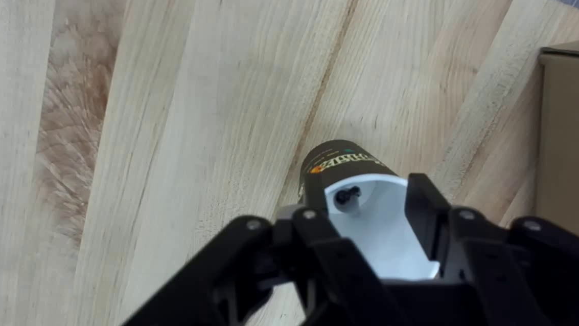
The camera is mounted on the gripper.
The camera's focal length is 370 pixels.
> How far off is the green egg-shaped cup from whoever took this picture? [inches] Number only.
green egg-shaped cup not found
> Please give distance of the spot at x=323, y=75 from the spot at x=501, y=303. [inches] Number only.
8.7
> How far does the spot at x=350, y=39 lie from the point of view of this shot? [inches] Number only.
10.6
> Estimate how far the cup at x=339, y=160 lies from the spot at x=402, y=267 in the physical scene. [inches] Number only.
3.0
